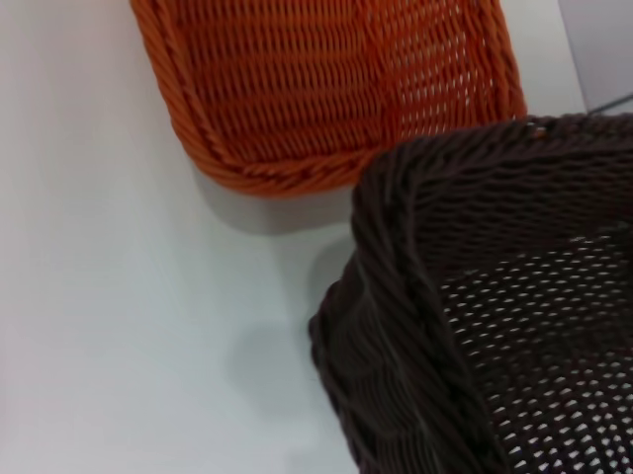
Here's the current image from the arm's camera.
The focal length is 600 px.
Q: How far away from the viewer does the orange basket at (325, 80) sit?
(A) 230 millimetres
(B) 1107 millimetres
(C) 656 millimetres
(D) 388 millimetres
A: (D)
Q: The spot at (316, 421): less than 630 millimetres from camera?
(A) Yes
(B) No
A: (A)
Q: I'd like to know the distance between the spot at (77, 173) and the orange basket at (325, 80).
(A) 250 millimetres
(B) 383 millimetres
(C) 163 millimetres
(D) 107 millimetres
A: (C)
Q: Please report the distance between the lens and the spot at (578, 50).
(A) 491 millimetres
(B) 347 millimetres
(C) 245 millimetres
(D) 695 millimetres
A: (A)
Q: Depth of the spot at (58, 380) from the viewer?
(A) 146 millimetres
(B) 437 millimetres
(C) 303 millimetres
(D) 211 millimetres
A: (C)
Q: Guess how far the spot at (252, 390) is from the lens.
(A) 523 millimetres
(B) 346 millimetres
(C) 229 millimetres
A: (B)
